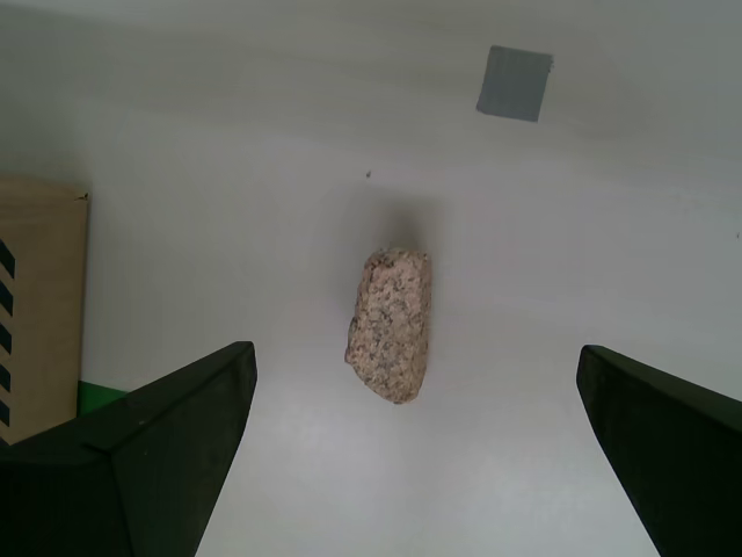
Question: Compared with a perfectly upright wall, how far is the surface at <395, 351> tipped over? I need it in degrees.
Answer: 50°

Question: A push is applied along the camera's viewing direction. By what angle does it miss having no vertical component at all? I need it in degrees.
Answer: 78°

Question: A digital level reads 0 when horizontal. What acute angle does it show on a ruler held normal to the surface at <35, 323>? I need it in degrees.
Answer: 2°

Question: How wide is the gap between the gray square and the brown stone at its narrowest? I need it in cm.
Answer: 6.2cm

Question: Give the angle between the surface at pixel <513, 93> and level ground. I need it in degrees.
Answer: 0°

